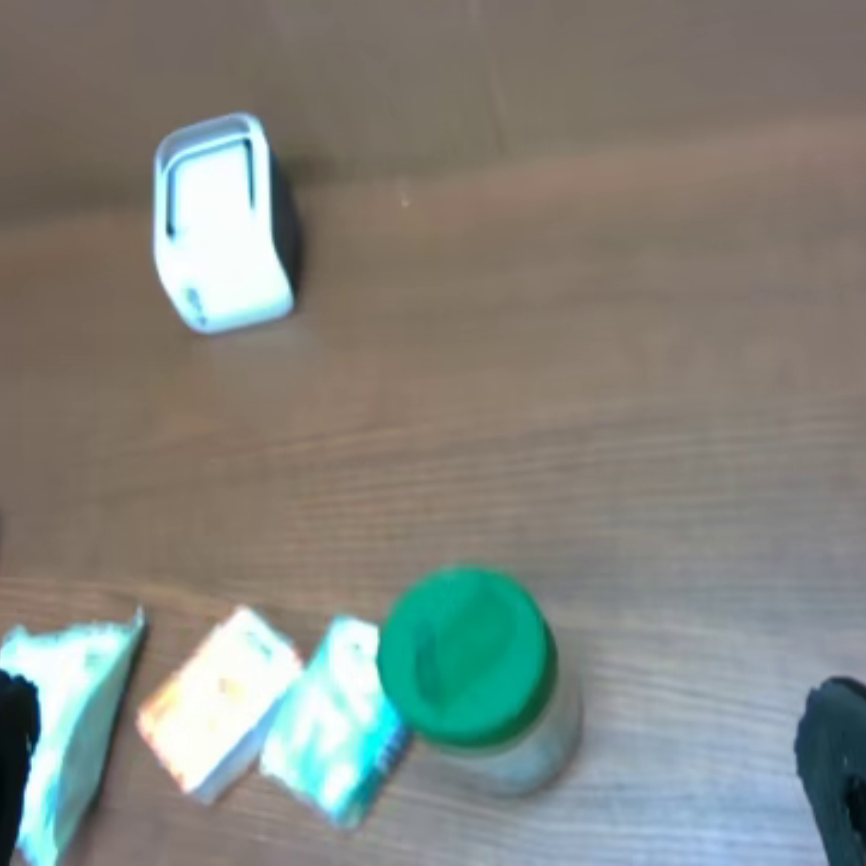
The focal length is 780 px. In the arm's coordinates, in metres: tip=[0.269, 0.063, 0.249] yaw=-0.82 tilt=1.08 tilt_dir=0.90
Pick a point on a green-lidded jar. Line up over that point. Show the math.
Green-lidded jar: at (479, 686)
Spot straight below the gripper: below the image
Gap right in the image ≈ -0.033 m
Gap up in the image ≈ 0.063 m
Image right, in the arm's axes = (cos(yaw), sin(yaw)) = (cos(-0.82), sin(-0.82)) = (0.682, -0.731)
Image up, in the arm's axes = (-sin(yaw), cos(yaw)) = (0.731, 0.682)
Move = gap right * image right + gap up * image up = -0.033 * (0.682, -0.731) + 0.063 * (0.731, 0.682) = (0.024, 0.067) m
New position = tip + move = (0.269, 0.063) + (0.024, 0.067) = (0.293, 0.130) m
Distance to move = sqrt(0.024^2 + 0.067^2) = 0.071 m
Lined up before the move (within 0.02 m)? 0.071 >= 0.02, so no
